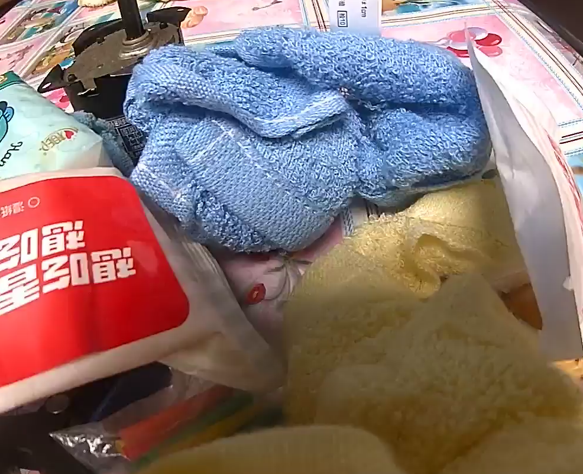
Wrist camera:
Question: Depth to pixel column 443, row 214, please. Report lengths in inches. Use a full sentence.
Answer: The camera depth at pixel column 443, row 214 is 4.2 in.

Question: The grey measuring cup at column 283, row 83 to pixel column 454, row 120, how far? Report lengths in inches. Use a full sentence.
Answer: I can't spot any grey measuring cup.

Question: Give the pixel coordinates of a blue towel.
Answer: column 294, row 150

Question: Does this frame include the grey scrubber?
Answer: no

